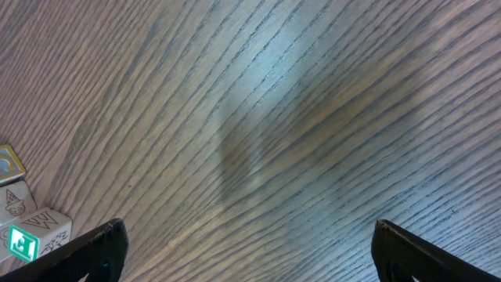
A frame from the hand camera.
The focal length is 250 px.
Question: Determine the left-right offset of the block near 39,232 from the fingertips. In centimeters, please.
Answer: It's 17.5 cm left.

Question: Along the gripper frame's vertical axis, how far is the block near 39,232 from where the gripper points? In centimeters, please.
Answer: Move 8.6 cm down.

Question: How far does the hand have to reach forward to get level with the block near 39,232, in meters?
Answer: Roughly 0.086 m.

